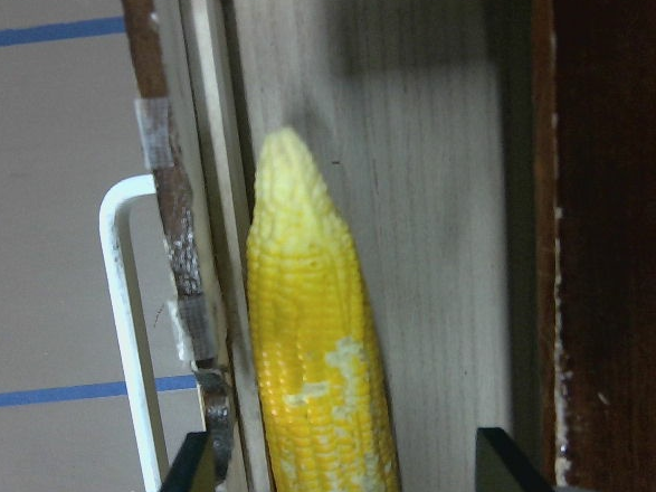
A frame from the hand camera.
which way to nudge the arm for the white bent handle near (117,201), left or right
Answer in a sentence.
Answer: To grasp the white bent handle near (117,201), the jaws have to slide left.
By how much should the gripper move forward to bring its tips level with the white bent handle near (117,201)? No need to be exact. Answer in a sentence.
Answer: Ignoring sideways offset, the white bent handle near (117,201) is ahead of the fingertips along the gripper's axis by 4 cm.
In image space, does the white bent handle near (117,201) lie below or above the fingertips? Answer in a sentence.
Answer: The white bent handle near (117,201) appears above the fingertips in the image.
